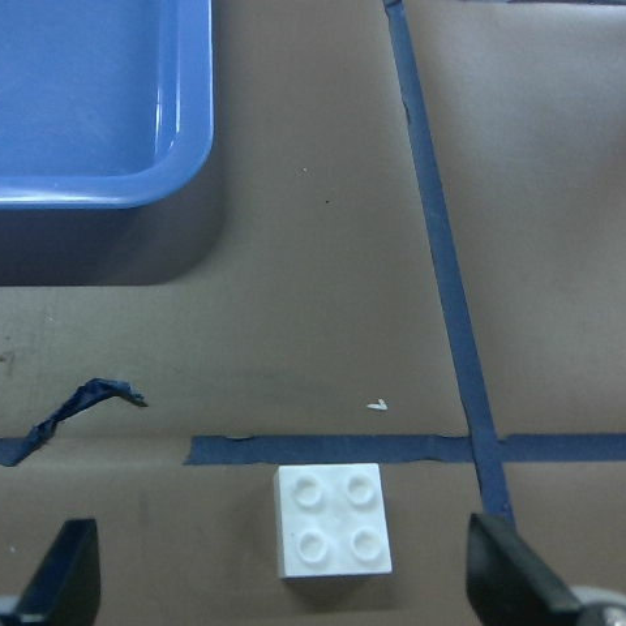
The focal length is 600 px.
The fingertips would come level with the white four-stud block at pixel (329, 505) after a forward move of 2.1 cm.
